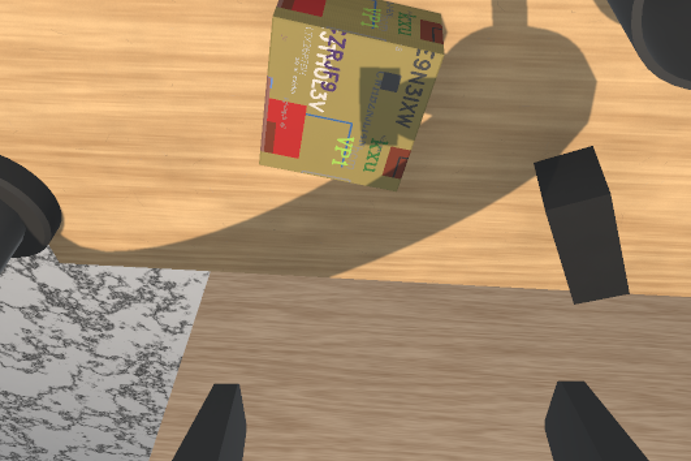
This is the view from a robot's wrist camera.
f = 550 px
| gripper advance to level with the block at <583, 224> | 18.3 centimeters |
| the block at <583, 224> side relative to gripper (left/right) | Right |
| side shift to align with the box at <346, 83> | 0.9 centimeters left |
